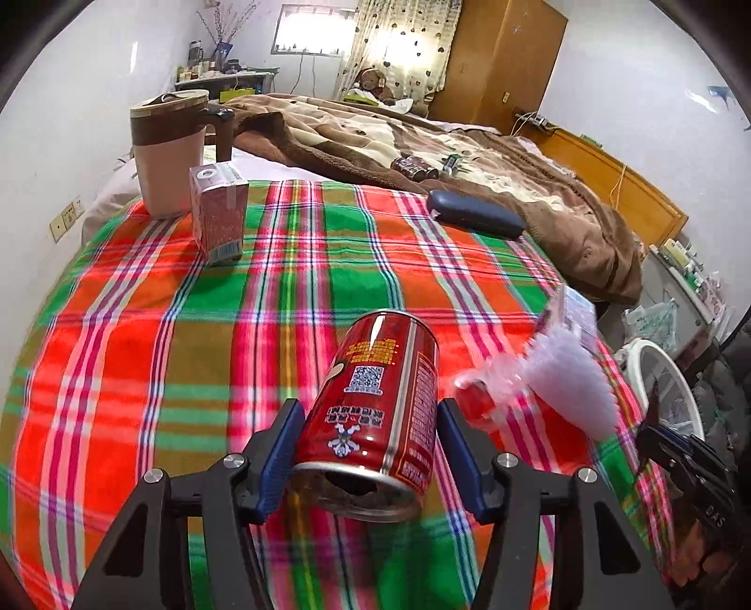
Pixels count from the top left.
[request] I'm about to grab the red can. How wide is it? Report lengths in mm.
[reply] 46
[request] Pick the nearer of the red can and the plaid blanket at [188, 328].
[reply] red can
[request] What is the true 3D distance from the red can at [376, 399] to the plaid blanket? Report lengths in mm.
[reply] 137
